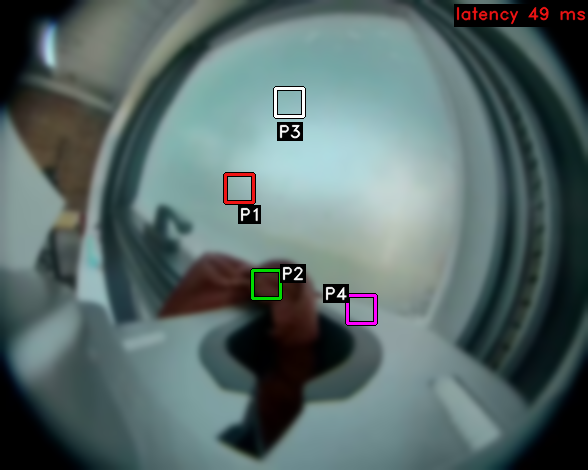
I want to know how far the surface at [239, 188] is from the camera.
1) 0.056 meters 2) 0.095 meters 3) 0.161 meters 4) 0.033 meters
3
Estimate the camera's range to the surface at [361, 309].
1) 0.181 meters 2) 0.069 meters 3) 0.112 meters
3
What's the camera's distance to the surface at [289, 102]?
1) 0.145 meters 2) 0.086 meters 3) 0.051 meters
1
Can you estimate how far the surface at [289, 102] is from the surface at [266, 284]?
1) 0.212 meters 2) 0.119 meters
1
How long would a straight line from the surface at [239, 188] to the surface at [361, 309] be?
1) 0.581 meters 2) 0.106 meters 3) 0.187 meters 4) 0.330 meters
3
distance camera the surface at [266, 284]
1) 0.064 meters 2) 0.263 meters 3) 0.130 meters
1
